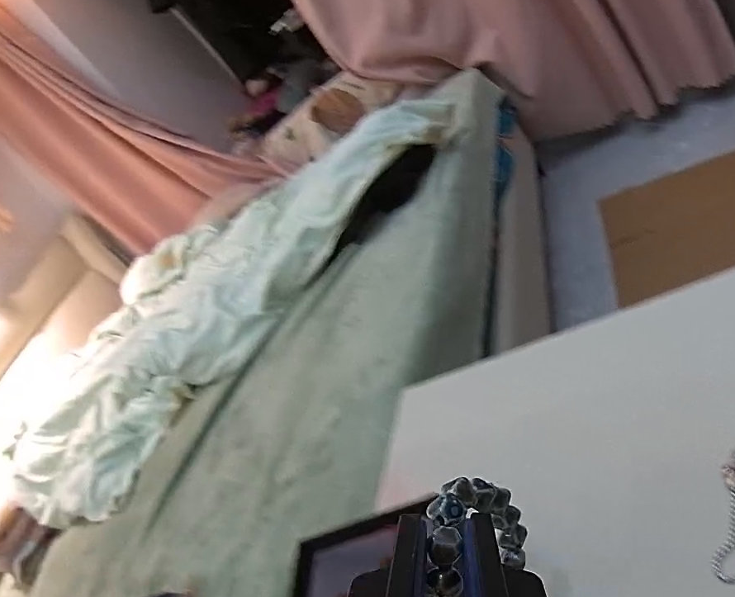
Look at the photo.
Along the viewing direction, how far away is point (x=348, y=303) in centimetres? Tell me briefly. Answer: The depth is 68cm.
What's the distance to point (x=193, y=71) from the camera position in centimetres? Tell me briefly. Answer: Estimated at 235cm.
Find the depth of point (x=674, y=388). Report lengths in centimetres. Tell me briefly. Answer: I'd estimate 25cm.
